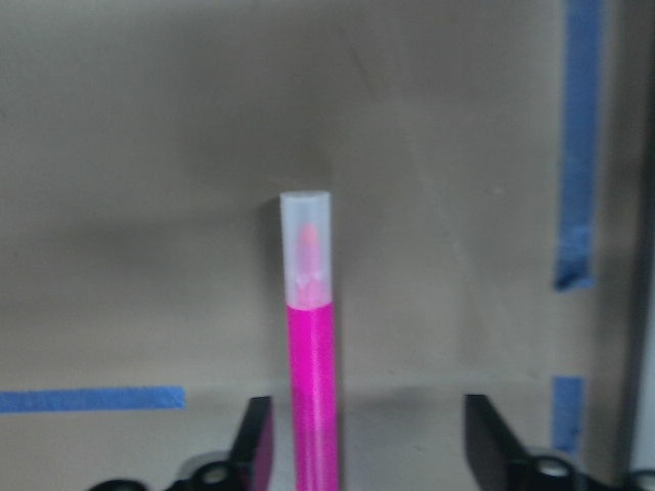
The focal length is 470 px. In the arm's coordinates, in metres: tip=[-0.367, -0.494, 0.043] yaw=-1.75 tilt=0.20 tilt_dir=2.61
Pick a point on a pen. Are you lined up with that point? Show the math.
Pen: at (313, 390)
Going straight down, the gripper lands at: (366, 359)
Error right in the picture ≈ -0.020 m
Error up in the picture ≈ -0.006 m
Picture right, in the arm's axes = (cos(yaw), sin(yaw)) = (cos(-1.75), sin(-1.75)) = (-0.178, -0.984)
Picture up, in the arm's axes = (-sin(yaw), cos(yaw)) = (0.984, -0.178)
Move = error right * picture right + error up * picture up = -0.020 * (-0.178, -0.984) + (-0.006) * (0.984, -0.178) = (-0.002, 0.021) m
Goal = tip + move = (-0.367, -0.494) + (-0.002, 0.021) = (-0.369, -0.473) m
Distance to move = sqrt((-0.002)^2 + 0.021^2) = 0.021 m
Lined up (within 0.02 m)? 0.021 >= 0.02, so no
